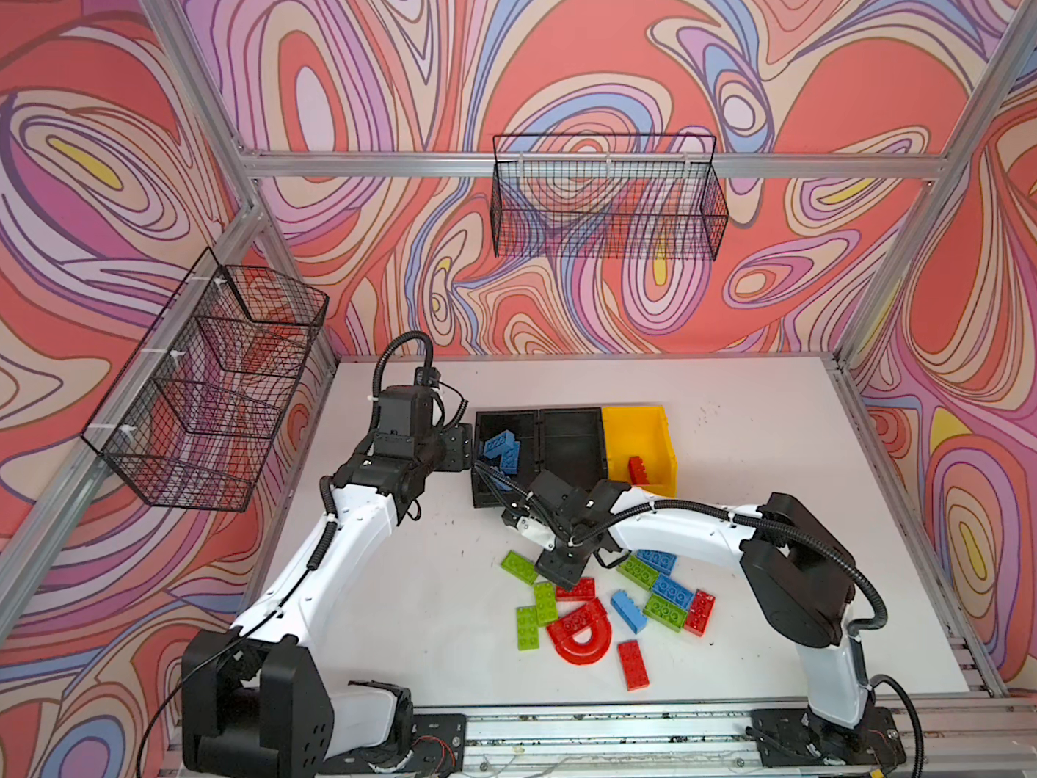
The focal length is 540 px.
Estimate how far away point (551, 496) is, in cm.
71.8
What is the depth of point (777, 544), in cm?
56.1
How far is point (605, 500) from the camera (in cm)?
66.4
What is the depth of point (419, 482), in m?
0.622
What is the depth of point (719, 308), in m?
1.192
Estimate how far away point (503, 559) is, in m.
0.914
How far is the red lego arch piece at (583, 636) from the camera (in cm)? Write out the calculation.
True size ≈ 9.3 cm
Edges: (557, 652), (609, 620)
Size in the image = √((609 − 557)² + (652 − 620)²) = 61 px
Depth = focal length × true size ÷ size in the image = 540 × 9.3 ÷ 61 = 82.3 cm
